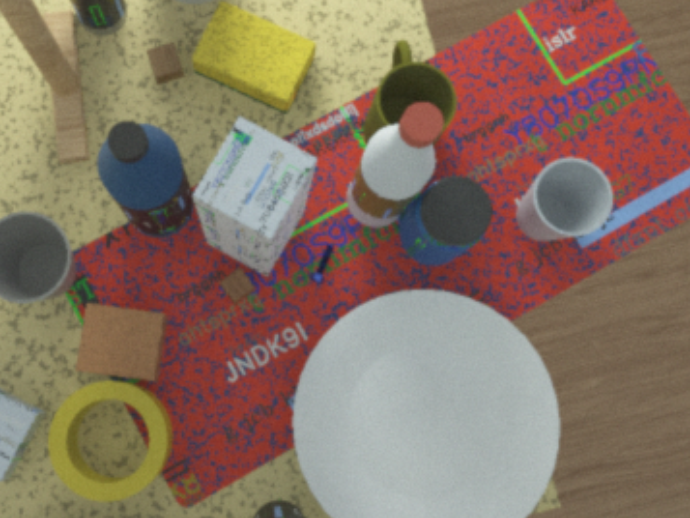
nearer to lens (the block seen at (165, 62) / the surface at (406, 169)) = the surface at (406, 169)
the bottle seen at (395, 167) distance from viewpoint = 651 mm
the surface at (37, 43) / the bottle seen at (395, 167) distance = 326 mm
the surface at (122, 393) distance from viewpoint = 712 mm
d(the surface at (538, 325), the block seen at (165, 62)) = 1067 mm
